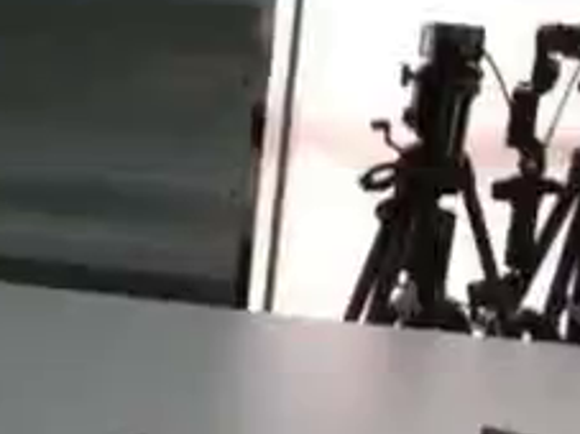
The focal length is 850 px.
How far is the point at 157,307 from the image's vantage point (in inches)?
26.47

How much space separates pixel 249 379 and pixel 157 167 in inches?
38.53

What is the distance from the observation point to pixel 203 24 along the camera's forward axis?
1.44 meters

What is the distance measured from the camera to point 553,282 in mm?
1256

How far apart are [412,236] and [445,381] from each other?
64.2 centimetres

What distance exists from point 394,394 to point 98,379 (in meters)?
0.19

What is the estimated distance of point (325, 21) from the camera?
158.7 centimetres

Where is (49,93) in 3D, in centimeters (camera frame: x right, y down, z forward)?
(-41.0, -21.0, 147.1)

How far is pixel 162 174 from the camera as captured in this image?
1.48m

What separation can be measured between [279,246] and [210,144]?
0.789ft

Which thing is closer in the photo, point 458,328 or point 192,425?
point 192,425

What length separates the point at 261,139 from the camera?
3.260ft

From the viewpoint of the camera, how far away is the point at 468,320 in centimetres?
120.4

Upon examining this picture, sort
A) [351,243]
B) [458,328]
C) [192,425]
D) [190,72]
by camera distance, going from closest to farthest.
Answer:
1. [192,425]
2. [458,328]
3. [190,72]
4. [351,243]

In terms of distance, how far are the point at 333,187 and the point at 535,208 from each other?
18.71 inches

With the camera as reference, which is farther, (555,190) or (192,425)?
(555,190)

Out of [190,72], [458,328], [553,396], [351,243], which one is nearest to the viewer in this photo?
[553,396]

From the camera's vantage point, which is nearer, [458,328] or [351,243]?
[458,328]

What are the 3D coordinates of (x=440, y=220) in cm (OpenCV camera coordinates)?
(20.1, 0.6, 112.9)

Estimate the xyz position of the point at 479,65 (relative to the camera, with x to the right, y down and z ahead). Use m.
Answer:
(0.248, -0.197, 1.123)

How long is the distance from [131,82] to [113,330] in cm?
91.1

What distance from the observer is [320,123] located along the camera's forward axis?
5.193 ft

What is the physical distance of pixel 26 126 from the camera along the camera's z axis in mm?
1483
